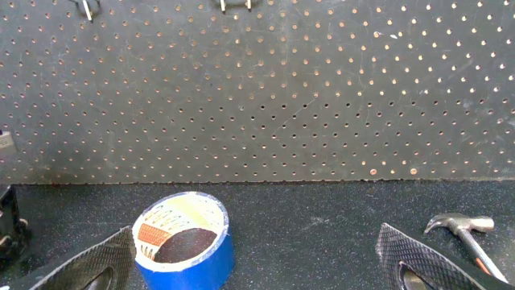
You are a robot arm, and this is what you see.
> What left/right and up/down correction puts the hammer located at (x=461, y=229) dead ahead of the jaws, in millimeters? Leave out the unit. Use signs: + is right and down.
[202, 121]
> Horizontal alignment with the blue tape roll located at (x=185, y=239) requires moving which way, left or right?
left
> In the gripper's frame, what's the up/down move from the current aim to the blue tape roll located at (x=185, y=239), in millimeters? Leave out the unit. Use signs: + is down.
151
